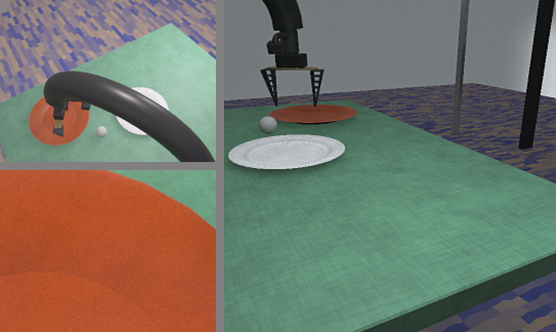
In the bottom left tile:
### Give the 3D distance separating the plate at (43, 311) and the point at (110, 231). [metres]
0.051 m

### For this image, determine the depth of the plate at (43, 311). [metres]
0.184 m

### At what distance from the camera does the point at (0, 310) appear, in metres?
0.186 m

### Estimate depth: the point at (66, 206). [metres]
0.163 m

